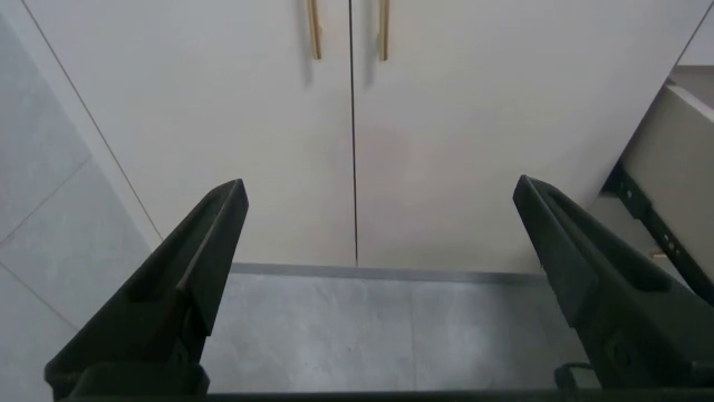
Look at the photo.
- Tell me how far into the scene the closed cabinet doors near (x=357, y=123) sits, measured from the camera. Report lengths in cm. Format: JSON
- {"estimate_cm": 51.4}
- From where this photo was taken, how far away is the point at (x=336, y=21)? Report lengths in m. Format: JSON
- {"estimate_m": 0.422}
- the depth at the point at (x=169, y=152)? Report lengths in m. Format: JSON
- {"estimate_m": 0.562}
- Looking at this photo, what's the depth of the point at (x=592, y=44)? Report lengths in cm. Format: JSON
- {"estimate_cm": 42.4}
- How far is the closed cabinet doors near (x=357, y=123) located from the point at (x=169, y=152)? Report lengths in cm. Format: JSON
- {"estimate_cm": 30.0}
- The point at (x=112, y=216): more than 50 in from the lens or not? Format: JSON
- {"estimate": false}
